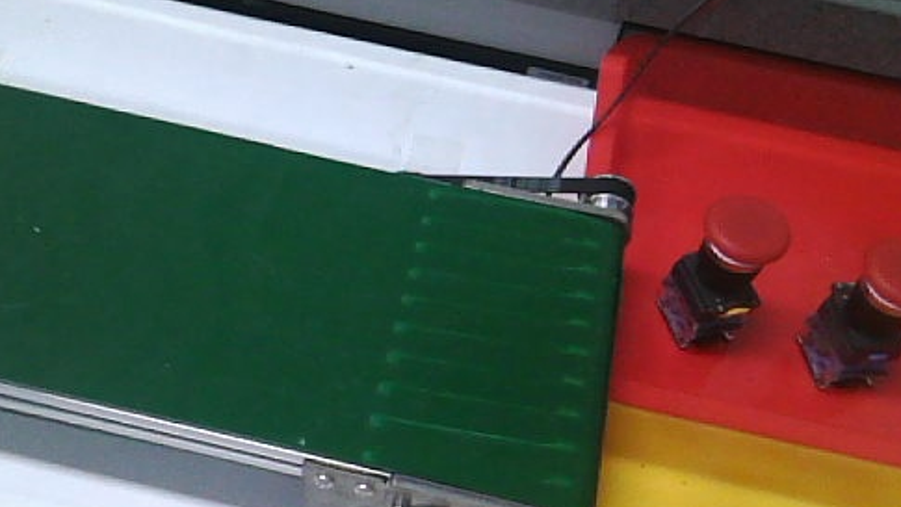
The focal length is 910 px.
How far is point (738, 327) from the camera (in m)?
0.472
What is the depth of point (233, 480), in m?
0.412
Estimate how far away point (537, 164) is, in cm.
52.8
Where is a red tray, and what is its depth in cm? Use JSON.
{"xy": [870, 160], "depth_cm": 54.3}
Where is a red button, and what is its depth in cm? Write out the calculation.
Location: (745, 231)
Endpoints: (705, 233), (788, 233)
Size in pixels = 788 - 705 = 83 px
Real size ≈ 3.6 cm
Distance = focal length · real size / size in pixels = 910 · 3.6 / 83 = 39.5 cm
